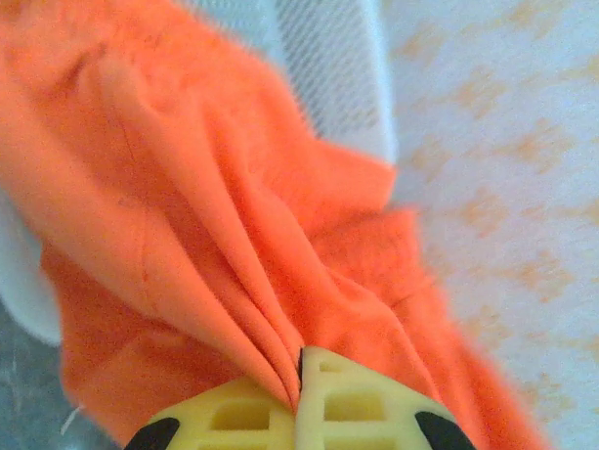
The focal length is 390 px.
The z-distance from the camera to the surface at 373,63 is 372 millimetres.
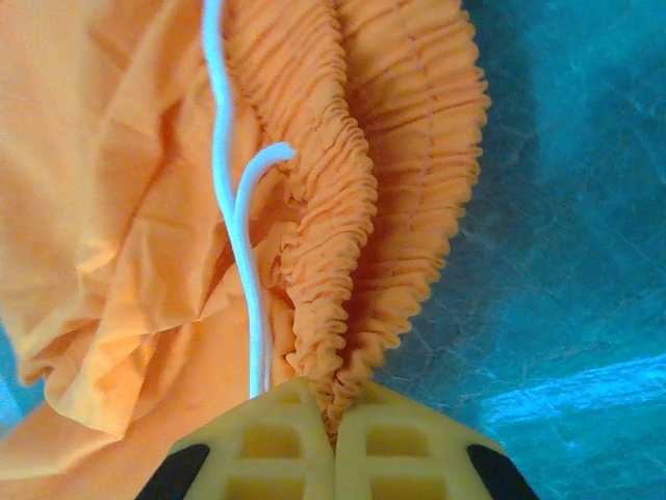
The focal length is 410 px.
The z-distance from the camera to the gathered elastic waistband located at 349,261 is 98 millimetres.
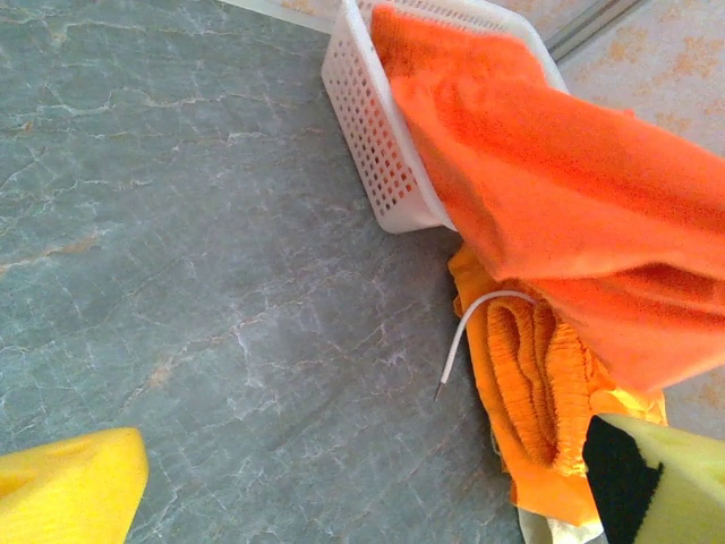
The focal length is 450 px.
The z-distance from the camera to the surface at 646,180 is 267 millimetres.
